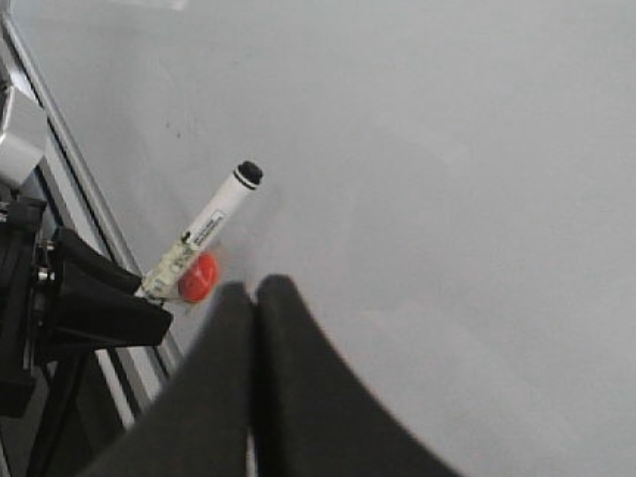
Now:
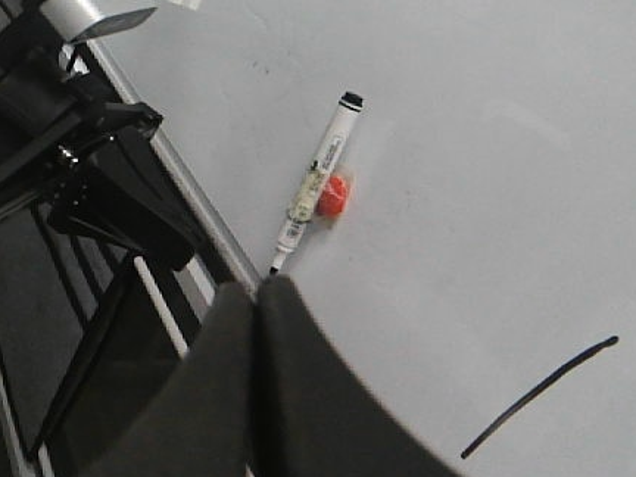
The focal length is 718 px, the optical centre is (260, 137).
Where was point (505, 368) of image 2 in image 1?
out of view
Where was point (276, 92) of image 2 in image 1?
[185, 157]
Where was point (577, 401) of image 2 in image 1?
out of view
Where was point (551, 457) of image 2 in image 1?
out of view
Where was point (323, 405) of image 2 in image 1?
on the gripper
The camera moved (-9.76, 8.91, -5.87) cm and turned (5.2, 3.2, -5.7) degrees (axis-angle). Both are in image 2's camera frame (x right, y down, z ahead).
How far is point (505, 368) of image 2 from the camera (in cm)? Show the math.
In image 1: out of view, so can't triangulate
Estimated depth ~ 36.6 cm
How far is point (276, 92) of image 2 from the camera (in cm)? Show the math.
In image 1: (185, 157)
Lens distortion: small
With the camera's turn undone = (185, 157) rotated by (-5.2, -3.2, 5.7) degrees = (139, 213)
Disparity in x = 139 - 276 = -137 px
Pixels from centre = 139 - 260 = -121 px
Depth = (focal length * move right - pixels from centre * move ahead) / disparity = (718 * (-9.76) - (-121) * (-5.87)) / (-137) = (-7007.68 - 710.27) / (-137) = -7717.95 / (-137) = 56.3 cm
